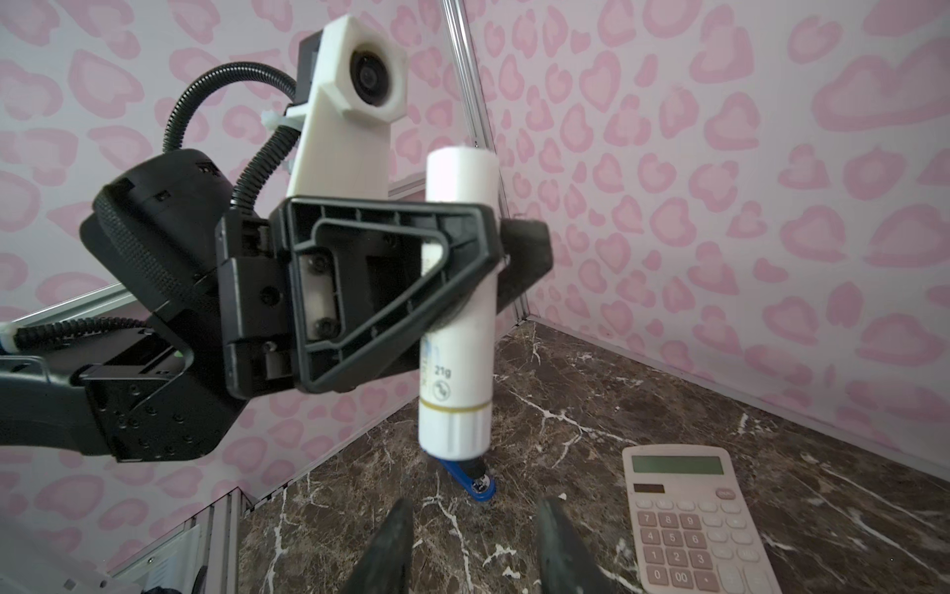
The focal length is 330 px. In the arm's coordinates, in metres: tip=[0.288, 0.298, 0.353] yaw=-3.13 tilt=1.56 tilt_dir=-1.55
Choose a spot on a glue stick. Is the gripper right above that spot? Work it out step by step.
Glue stick: pixel (455, 411)
Going straight down, the gripper lands: below the image
Offset right in the image ≈ 0.000 m
Offset up in the image ≈ 0.014 m
Image right, in the arm's axes = (cos(yaw), sin(yaw)) = (cos(-3.13), sin(-3.13)) = (-1.000, -0.012)
Image up, in the arm's axes = (-sin(yaw), cos(yaw)) = (0.012, -1.000)
Move = offset right · image right + offset up · image up = 0.000 · (-1.000, -0.012) + 0.014 · (0.012, -1.000) = (0.000, -0.014) m
Goal = tip + move = (0.288, 0.298) + (0.000, -0.014) = (0.288, 0.284) m
Length of the move = √(0.000² + (-0.014)²) = 0.014 m
Lined up (within 0.02 m)? 0.014 < 0.02, so yes
